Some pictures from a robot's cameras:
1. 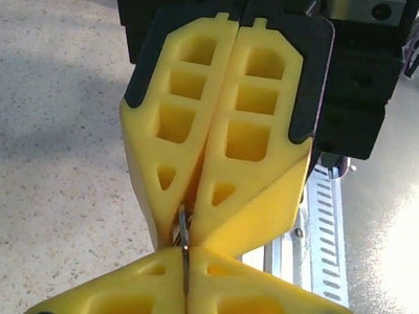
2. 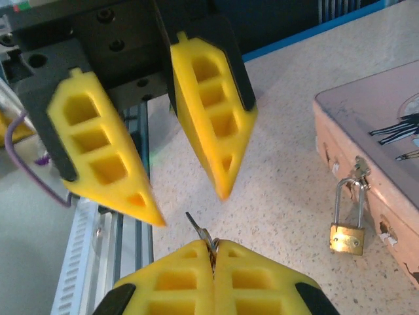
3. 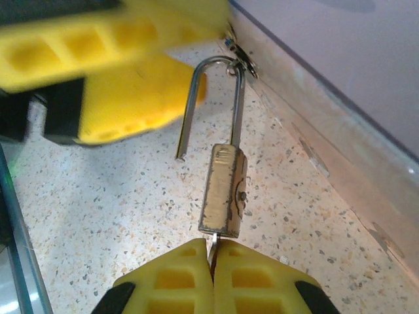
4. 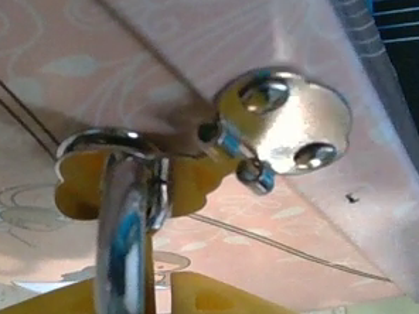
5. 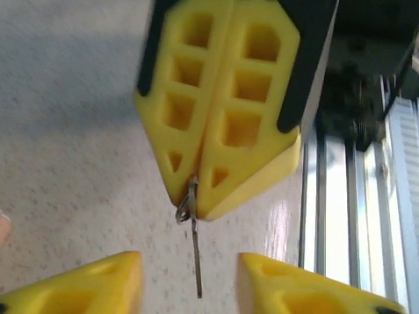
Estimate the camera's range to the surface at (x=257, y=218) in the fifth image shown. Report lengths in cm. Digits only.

30.7

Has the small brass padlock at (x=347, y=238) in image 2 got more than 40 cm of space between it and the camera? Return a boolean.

false

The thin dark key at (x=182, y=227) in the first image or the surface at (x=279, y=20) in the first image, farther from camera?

surface at (x=279, y=20) in the first image

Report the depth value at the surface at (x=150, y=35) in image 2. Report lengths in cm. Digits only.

11.5

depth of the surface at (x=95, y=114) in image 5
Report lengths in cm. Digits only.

32.8

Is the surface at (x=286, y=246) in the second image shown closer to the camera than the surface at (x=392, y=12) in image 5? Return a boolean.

false

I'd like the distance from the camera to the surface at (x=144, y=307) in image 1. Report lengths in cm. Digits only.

7.2

